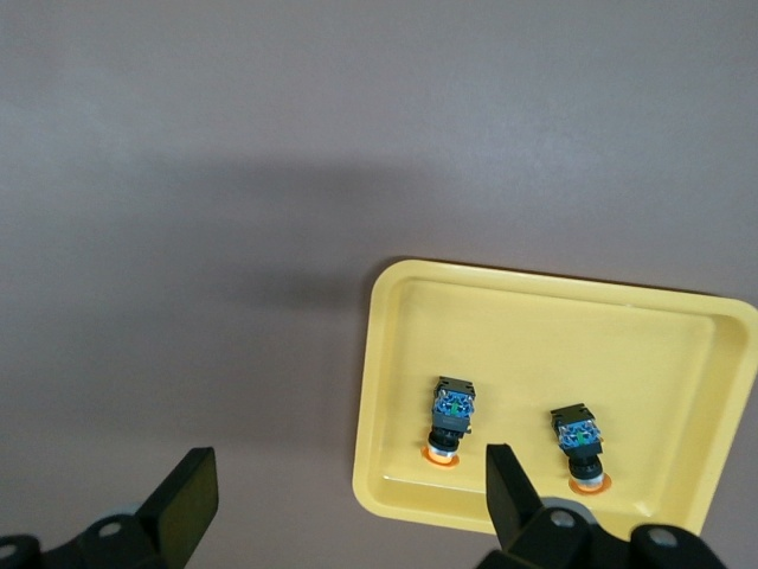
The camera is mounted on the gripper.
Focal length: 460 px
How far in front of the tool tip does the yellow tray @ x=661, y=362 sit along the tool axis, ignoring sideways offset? about 24.9 cm
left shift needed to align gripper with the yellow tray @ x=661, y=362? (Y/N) N
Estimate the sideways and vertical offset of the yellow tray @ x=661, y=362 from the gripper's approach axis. right by 27.0 cm and down by 3.9 cm
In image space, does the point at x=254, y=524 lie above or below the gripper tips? below
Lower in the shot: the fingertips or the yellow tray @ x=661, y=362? the fingertips
